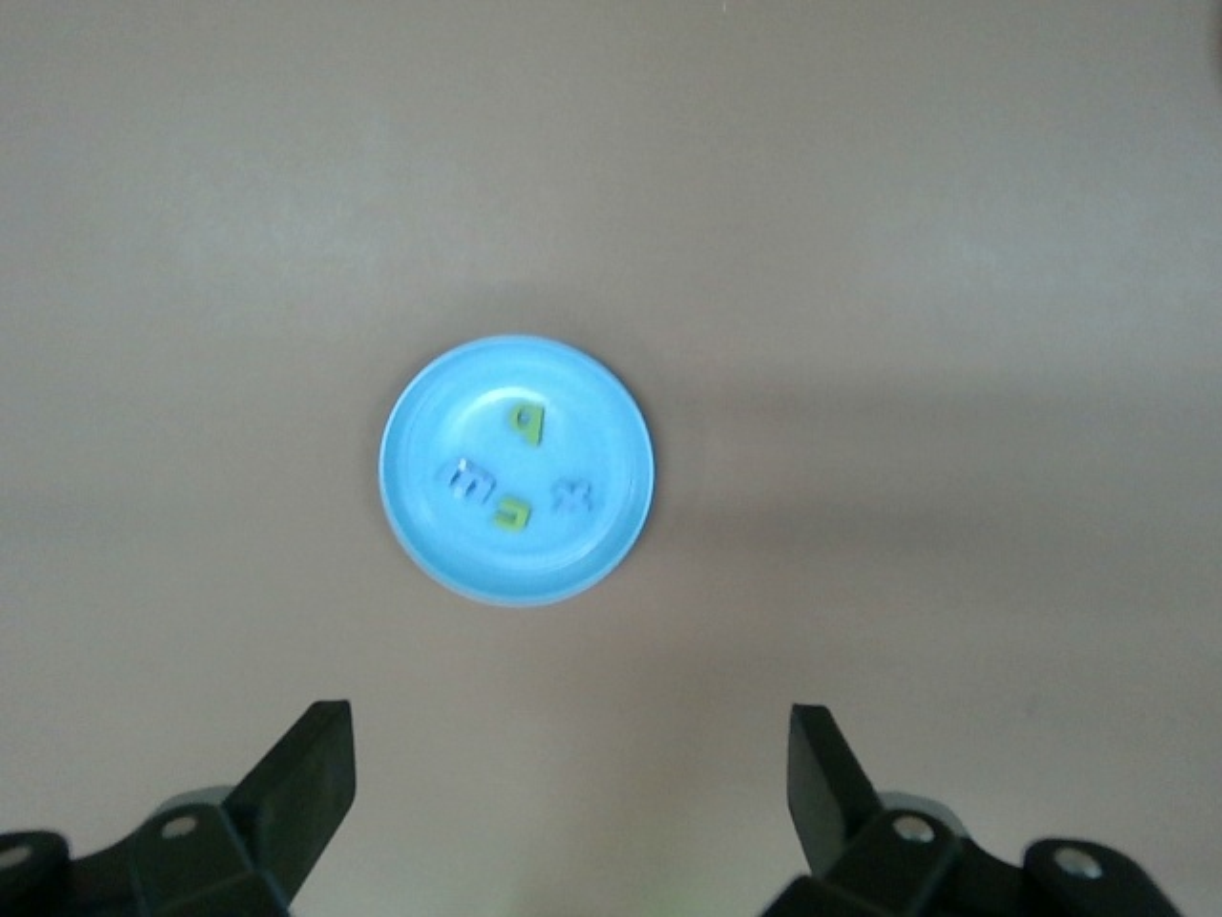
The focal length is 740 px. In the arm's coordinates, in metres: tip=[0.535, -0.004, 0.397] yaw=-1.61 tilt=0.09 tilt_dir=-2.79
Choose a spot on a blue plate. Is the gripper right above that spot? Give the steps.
Blue plate: at (516, 469)
Where the gripper would land: (585, 460)
Offset right in the image ≈ -0.052 m
Offset up in the image ≈ -0.006 m
Image right, in the arm's axes = (cos(yaw), sin(yaw)) = (cos(-1.61), sin(-1.61)) = (-0.039, -0.999)
Image up, in the arm's axes = (-sin(yaw), cos(yaw)) = (0.999, -0.039)
Move = offset right × image right + offset up × image up = -0.052 × (-0.039, -0.999) + (-0.006) × (0.999, -0.039) = (-0.004, 0.052) m
New position = tip + move = (0.535, -0.004) + (-0.004, 0.052) = (0.531, 0.048) m
Distance to move = √((-0.004)² + 0.052²) = 0.052 m
Lined up (within 0.02 m)? 0.052 ≥ 0.02, so no
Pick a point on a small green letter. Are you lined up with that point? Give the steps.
Small green letter: at (527, 415)
Where the gripper would land: (585, 460)
Offset right in the image ≈ -0.041 m
Offset up in the image ≈ 0.034 m
Image right, in the arm's axes = (cos(yaw), sin(yaw)) = (cos(-1.61), sin(-1.61)) = (-0.039, -0.999)
Image up, in the arm's axes = (-sin(yaw), cos(yaw)) = (0.999, -0.039)
Move = offset right × image right + offset up × image up = -0.041 × (-0.039, -0.999) + 0.034 × (0.999, -0.039) = (0.036, 0.040) m
New position = tip + move = (0.535, -0.004) + (0.036, 0.040) = (0.571, 0.036) m
Distance to move = √(0.036² + 0.040²) = 0.054 m
Lined up (within 0.02 m)? 0.054 ≥ 0.02, so no
